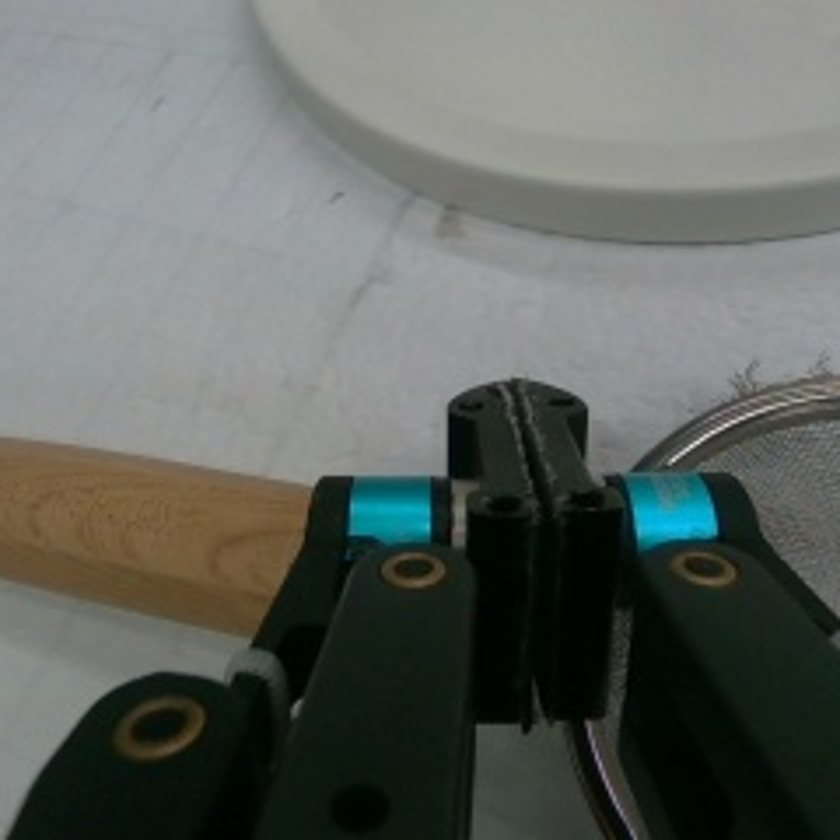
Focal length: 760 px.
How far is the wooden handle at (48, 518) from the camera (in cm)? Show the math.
Physical span ~ 2.2 cm
Endpoints: (37, 581), (61, 446)
Span in the image = sqrt((61 - 37)**2 + (581 - 446)**2) = 137 px
Depth = focal length * physical span / span in the image = 760 * 2.2 / 137 = 12.2 cm
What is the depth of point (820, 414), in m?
0.097
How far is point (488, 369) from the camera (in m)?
0.128
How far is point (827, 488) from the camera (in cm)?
9.9
